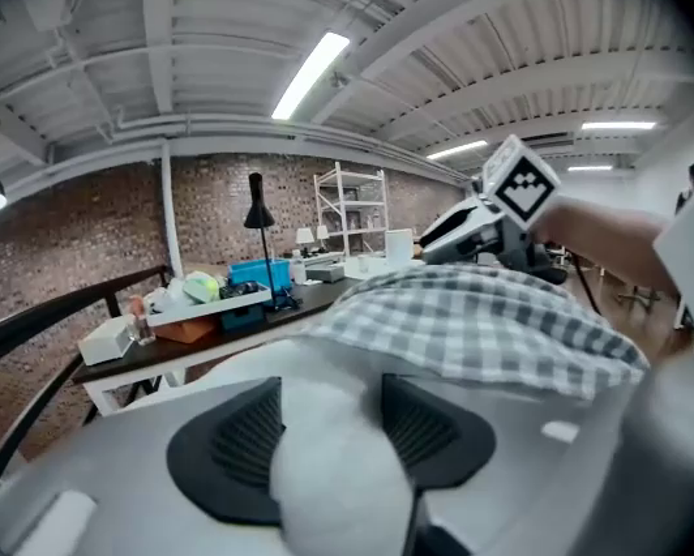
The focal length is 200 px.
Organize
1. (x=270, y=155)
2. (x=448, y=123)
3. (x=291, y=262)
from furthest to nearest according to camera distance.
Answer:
(x=448, y=123) → (x=270, y=155) → (x=291, y=262)

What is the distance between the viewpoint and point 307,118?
2323mm

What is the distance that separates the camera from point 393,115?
281.8 centimetres

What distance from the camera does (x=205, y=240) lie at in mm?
2148

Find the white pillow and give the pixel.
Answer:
[328,475]

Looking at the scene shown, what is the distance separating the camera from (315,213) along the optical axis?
10.072ft

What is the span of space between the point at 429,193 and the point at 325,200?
138.63 inches

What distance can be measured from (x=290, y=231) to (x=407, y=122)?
2714mm

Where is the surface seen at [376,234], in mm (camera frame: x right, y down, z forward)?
(593, -875, 3923)

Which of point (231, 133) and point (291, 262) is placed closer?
point (291, 262)

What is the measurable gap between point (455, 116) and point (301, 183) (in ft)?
9.943

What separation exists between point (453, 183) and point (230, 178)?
19.708ft

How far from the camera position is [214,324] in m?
0.546

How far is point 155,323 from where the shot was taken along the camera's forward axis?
38.6cm

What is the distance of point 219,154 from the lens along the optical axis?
2.094 metres

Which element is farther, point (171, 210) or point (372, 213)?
point (372, 213)

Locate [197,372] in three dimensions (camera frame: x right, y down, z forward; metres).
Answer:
(-1.340, 0.869, 1.398)

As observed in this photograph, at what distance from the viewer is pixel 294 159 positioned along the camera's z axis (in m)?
2.749
